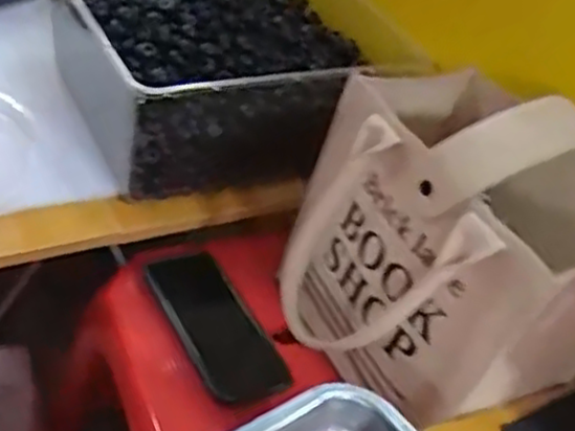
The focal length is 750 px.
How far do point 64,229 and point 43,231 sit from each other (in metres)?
0.020

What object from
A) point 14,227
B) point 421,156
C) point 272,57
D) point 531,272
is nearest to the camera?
point 531,272

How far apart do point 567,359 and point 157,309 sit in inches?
13.96

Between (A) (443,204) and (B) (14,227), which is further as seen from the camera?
(B) (14,227)

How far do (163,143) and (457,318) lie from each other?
29.4 cm

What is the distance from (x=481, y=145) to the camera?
20.83 inches

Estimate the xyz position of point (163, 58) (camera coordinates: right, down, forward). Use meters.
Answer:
(-0.117, -0.147, 0.710)

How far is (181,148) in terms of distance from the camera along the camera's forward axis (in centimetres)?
68.9

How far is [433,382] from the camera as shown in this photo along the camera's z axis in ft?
1.937

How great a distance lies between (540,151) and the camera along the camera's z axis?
52.8cm

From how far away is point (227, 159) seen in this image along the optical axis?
0.722 metres

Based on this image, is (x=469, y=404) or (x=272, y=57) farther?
(x=272, y=57)

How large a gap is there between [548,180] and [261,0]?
0.377 m

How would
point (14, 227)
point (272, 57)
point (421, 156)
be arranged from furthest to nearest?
point (272, 57), point (14, 227), point (421, 156)

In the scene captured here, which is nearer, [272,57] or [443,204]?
[443,204]

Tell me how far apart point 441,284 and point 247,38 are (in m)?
0.329

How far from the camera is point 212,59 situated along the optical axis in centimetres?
71.5

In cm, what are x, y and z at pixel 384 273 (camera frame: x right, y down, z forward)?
(7.2, 4.6, 60.7)

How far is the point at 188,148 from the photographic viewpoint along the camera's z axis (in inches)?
27.20

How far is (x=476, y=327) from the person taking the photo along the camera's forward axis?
0.551 meters

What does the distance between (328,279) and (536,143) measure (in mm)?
212

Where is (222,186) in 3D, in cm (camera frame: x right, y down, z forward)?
(-6.5, -2.8, 74.1)

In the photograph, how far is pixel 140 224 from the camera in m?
0.699
